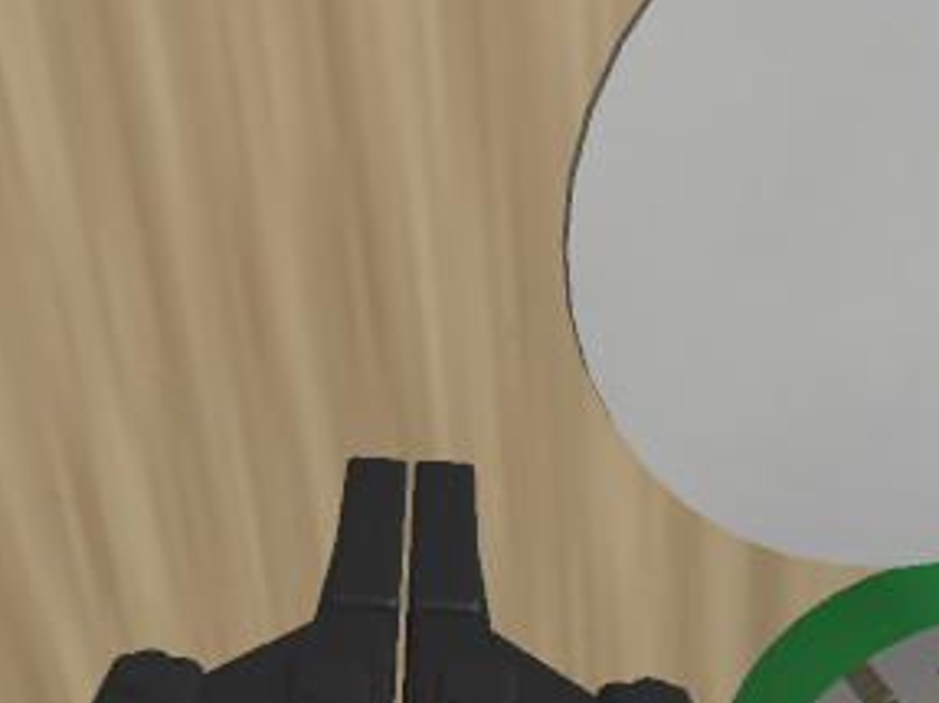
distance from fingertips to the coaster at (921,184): 75 mm
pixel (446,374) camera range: 139 mm
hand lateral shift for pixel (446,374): Right 4 mm
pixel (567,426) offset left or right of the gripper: Right 21 mm
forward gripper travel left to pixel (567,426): 23 mm
